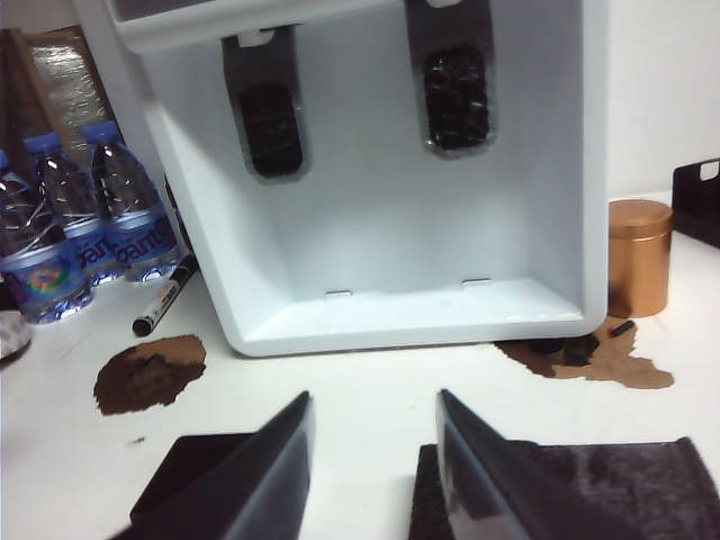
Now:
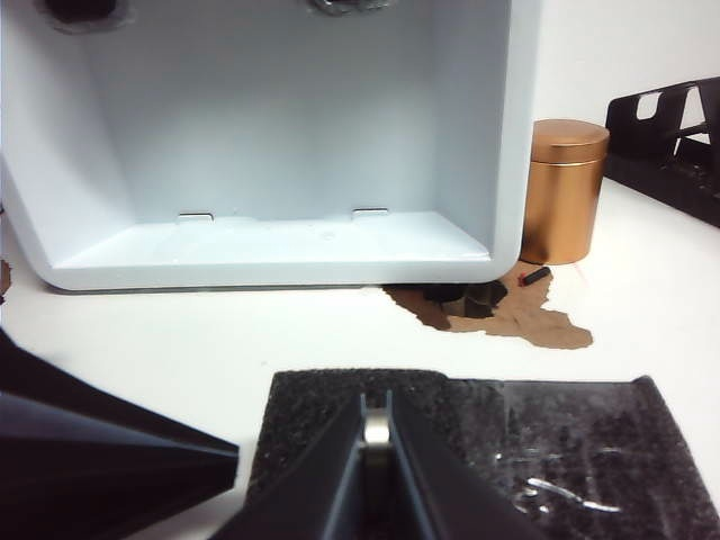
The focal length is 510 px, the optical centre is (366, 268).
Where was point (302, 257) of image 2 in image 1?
[427, 322]
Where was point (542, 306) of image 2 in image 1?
[630, 354]
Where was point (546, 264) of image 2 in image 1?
[630, 318]
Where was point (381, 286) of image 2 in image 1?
[493, 342]
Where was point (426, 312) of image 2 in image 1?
[534, 362]
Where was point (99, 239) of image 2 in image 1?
[270, 315]
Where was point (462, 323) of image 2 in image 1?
[565, 371]
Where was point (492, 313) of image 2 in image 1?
[588, 361]
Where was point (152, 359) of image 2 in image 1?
[328, 407]
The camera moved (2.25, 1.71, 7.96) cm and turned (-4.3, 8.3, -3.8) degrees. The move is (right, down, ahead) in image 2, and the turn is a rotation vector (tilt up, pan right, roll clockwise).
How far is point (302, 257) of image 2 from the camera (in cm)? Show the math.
Match in image 1: (427, 322)
Lens distortion: small
With the camera's turn undone = (427, 322) rotated by (4.3, -8.3, 3.8) degrees = (350, 285)
Parallax in x = 350 - 302 = 48 px
Pixels from centre = 350 - 366 = -16 px
Depth = (focal length * move right - pixels from centre * move ahead) / parallax = (510 * 2.25 - (-16) * 7.96) / 48 = (1147.5 - (-127.36)) / 48 = 1274.86 / 48 = 26.6 cm
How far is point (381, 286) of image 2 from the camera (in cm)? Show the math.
Match in image 1: (493, 342)
Lens distortion: small
With the camera's turn undone = (493, 342) rotated by (4.3, -8.3, 3.8) degrees = (412, 307)
Parallax in x = 412 - 381 = 31 px
Pixels from centre = 412 - 366 = 46 px
Depth = (focal length * move right - pixels from centre * move ahead) / parallax = (510 * 2.25 - 46 * 7.96) / 31 = (1147.5 - 366.16) / 31 = 781.34 / 31 = 25.2 cm
